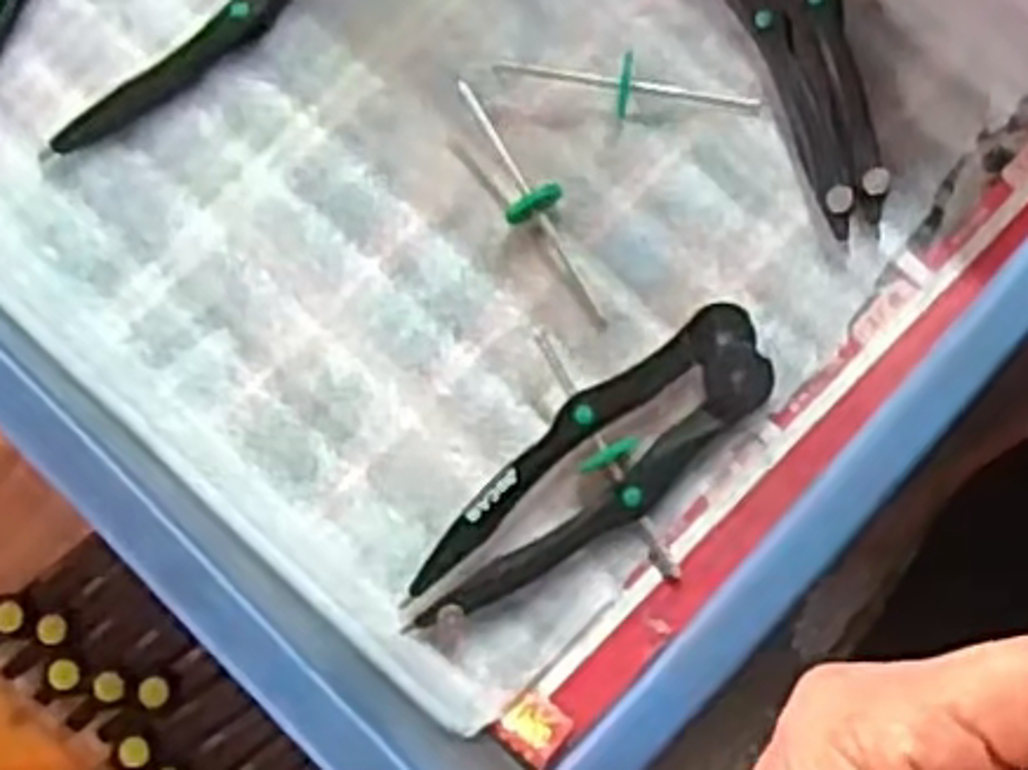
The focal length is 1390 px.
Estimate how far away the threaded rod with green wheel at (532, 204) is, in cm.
37.9
